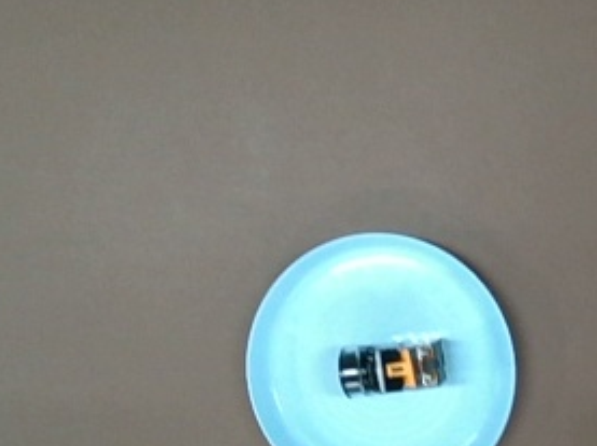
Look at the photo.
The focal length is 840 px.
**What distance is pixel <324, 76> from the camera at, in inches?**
About 23.3 in from the camera.

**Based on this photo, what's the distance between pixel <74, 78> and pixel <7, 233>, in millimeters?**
That's roughly 128 mm.

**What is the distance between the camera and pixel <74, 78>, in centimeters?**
Maybe 65.1 cm.

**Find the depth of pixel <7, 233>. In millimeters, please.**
667 mm, roughly.

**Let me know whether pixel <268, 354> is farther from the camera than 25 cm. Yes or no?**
yes

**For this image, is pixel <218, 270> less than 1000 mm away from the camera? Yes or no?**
yes

